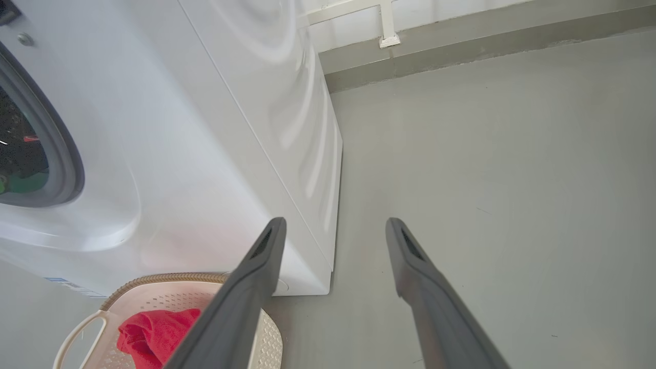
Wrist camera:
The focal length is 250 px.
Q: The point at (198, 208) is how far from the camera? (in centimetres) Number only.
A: 26.5
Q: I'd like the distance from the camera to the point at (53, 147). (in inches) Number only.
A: 9.3
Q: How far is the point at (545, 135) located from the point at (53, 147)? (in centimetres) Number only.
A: 86.0
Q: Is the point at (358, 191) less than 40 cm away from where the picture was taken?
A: No.
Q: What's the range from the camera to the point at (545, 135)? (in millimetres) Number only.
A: 573
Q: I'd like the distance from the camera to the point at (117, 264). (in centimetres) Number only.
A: 40.2
